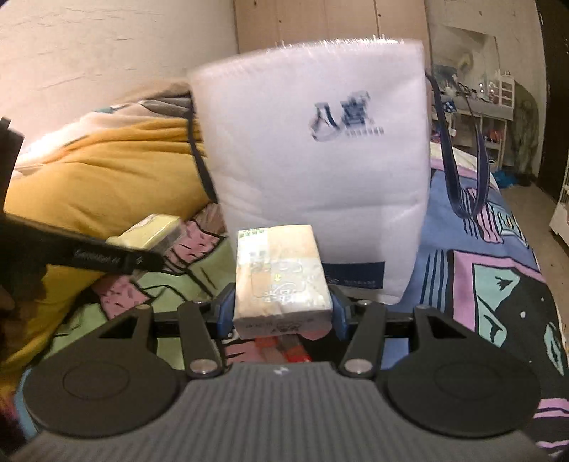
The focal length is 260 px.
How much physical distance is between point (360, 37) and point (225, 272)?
6.676ft

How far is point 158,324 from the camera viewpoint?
0.270ft

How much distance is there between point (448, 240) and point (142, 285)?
535 millimetres

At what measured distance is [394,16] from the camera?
4.574 feet

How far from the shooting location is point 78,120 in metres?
0.484

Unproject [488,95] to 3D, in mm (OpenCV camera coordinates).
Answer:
(1917, -1208, 1651)

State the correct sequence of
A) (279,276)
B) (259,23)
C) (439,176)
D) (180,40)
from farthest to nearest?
(259,23), (180,40), (439,176), (279,276)

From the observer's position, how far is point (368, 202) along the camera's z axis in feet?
0.849

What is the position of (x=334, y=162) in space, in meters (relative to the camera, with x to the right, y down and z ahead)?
(0.050, -0.060, 0.241)

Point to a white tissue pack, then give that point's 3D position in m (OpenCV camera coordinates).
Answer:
[280, 277], at (0.000, 0.025, 0.127)

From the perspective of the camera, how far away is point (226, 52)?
1788 millimetres

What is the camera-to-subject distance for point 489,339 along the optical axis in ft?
0.729

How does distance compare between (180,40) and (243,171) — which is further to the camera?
(180,40)

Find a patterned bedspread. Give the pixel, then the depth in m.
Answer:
(498, 256), 0.331 m

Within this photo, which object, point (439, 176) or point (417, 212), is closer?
point (417, 212)

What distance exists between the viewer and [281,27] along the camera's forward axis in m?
1.714

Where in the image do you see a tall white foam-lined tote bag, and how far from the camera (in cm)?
(313, 170), 25.3 cm

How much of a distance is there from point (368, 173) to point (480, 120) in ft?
8.011

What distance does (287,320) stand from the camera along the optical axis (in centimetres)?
11.4

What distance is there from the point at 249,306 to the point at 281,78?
189 millimetres
